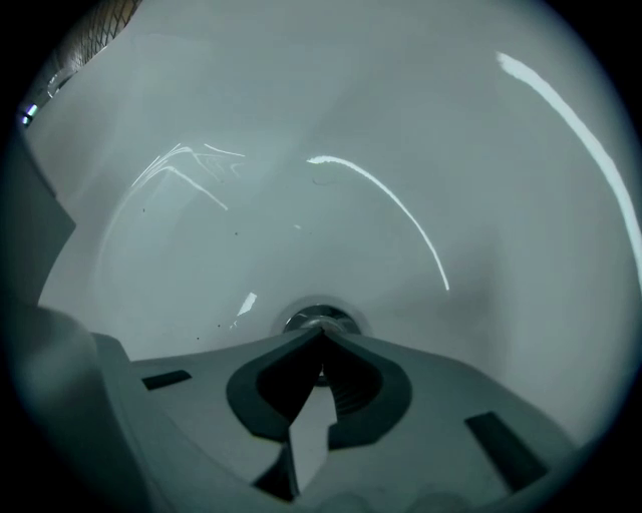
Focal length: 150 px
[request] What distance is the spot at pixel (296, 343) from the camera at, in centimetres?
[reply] about 8.0 cm
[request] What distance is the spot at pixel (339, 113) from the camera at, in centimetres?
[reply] about 12.9 cm
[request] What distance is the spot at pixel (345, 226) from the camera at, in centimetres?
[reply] about 13.1 cm
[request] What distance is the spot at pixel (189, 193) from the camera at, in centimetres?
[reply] about 16.5 cm
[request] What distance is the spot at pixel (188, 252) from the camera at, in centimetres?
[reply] about 14.5 cm
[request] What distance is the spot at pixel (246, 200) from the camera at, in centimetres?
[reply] about 14.9 cm
